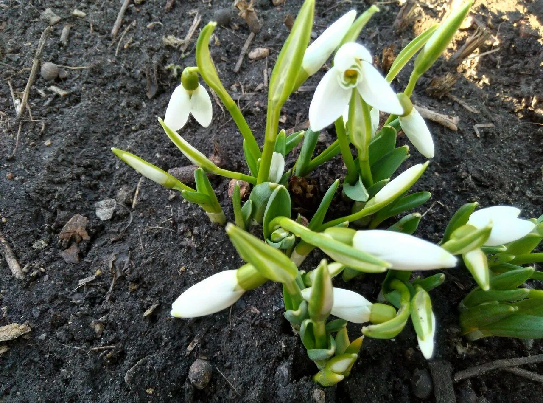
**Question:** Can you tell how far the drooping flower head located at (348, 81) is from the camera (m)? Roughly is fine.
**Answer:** 0.11 meters

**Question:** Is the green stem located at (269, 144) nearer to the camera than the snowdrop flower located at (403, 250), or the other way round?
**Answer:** The snowdrop flower

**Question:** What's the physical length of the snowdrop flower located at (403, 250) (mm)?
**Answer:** 22 millimeters

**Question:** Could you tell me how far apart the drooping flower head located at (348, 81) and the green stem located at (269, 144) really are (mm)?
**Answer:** 27 millimeters

